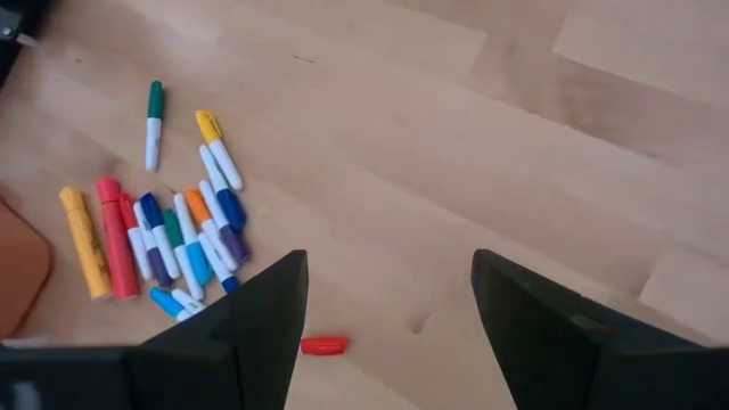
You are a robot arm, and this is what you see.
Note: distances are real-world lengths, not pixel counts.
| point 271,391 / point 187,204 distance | 30.9 cm |
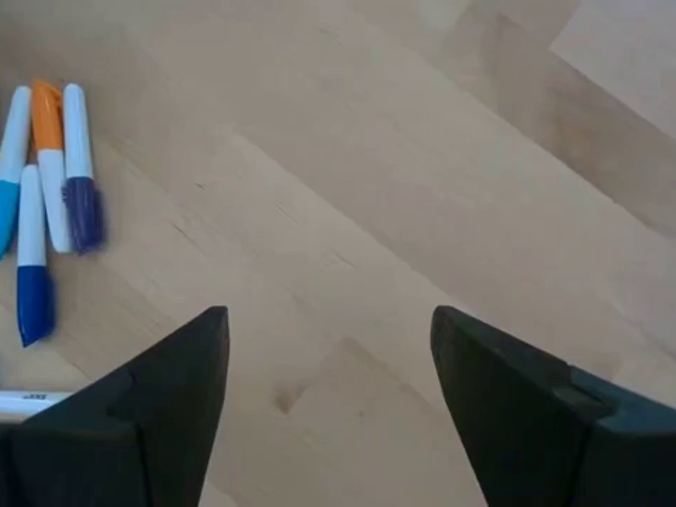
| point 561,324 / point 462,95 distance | 12.8 cm |
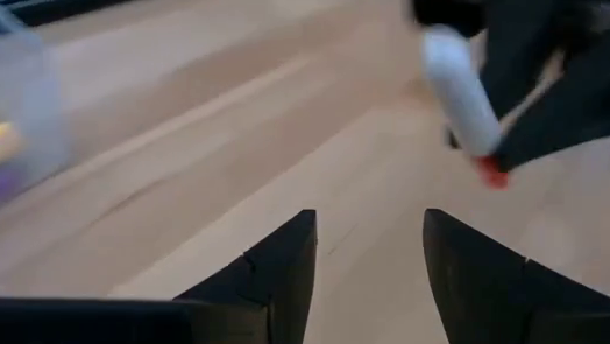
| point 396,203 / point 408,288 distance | 7.3 cm |
